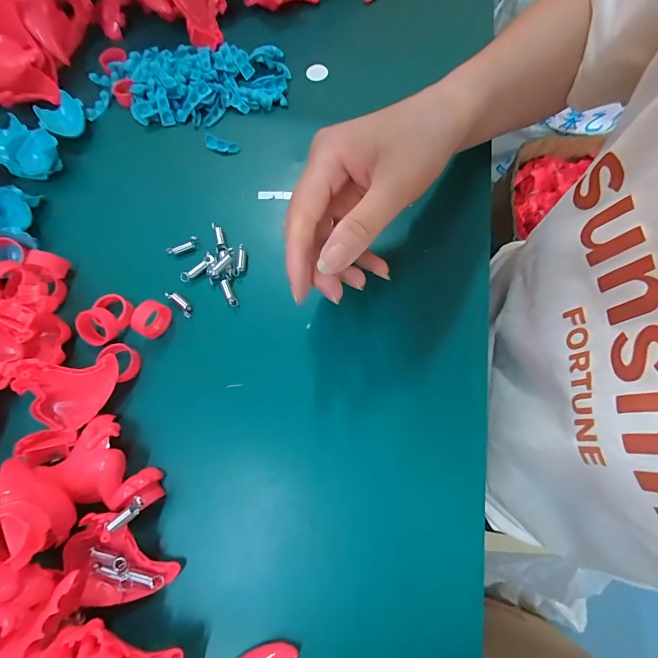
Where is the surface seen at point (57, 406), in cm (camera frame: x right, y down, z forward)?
(-18.3, 5.2, 25.4)

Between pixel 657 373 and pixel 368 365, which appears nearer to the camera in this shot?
pixel 657 373

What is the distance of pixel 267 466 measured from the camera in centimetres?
27.2

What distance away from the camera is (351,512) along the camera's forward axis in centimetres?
25.9

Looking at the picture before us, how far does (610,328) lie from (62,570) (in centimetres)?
33.0

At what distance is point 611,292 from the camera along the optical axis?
0.195 metres

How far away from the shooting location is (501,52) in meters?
0.239

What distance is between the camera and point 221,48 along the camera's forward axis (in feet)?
1.186

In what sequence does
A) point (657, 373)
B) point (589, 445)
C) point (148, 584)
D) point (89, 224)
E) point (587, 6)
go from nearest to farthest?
point (657, 373)
point (589, 445)
point (148, 584)
point (587, 6)
point (89, 224)

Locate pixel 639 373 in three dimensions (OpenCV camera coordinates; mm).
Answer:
(144, 21, 175)

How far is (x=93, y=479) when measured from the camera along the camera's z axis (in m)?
0.222

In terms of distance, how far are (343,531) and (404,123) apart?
0.254 metres

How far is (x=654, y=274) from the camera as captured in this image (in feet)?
0.572

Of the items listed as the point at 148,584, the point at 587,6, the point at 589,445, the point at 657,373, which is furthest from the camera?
the point at 587,6

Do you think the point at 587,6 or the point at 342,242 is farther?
the point at 587,6

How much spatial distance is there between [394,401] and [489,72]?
0.216 m

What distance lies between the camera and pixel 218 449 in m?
0.273

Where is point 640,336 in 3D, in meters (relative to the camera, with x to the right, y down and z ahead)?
(0.147, 0.004, 0.177)

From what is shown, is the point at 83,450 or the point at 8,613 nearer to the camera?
the point at 8,613

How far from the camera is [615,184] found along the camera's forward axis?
0.195 metres

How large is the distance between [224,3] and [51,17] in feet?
0.543

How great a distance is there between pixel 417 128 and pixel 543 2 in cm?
18.4

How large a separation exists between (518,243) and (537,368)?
0.260 meters
